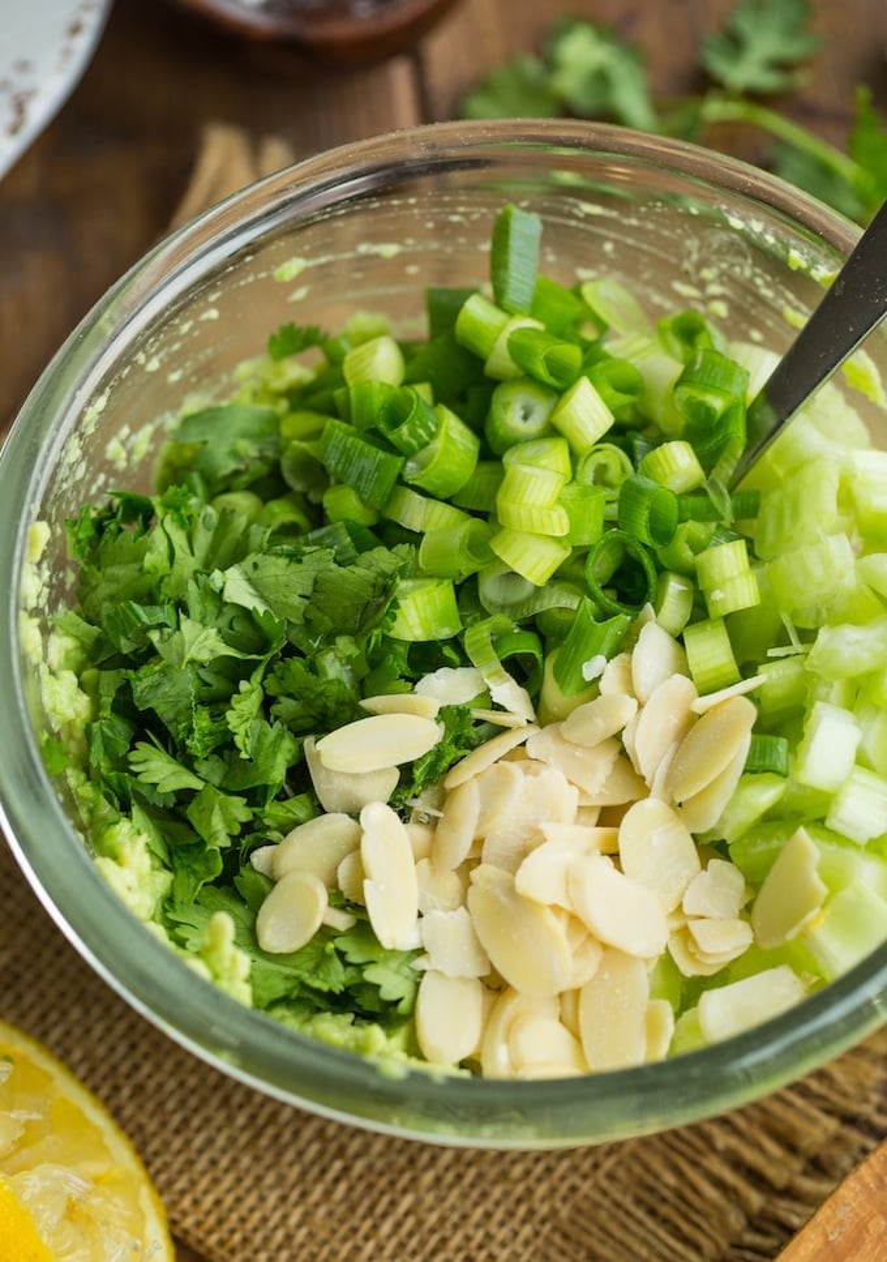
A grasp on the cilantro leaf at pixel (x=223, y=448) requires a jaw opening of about 19 millimeters.
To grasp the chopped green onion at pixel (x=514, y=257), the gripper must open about 8 millimeters.
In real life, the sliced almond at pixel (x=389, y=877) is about 20 millimeters long.
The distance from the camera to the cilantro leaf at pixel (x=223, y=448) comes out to 338 millimeters.
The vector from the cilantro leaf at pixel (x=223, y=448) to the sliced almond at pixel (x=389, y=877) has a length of 79 millimeters.
